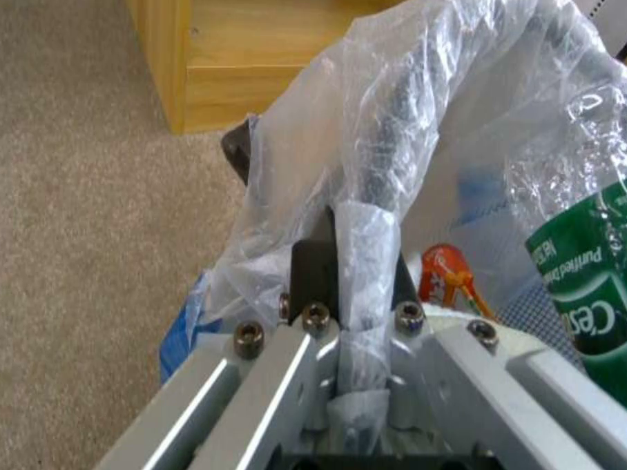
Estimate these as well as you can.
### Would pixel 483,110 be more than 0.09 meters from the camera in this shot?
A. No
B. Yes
B

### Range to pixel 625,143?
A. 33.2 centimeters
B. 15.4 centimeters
B

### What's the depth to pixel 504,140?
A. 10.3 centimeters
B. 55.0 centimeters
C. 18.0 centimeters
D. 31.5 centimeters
C

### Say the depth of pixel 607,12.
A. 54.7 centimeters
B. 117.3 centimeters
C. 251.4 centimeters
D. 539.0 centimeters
B

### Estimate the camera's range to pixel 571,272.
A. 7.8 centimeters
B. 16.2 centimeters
B

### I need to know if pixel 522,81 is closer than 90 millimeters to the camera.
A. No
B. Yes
A

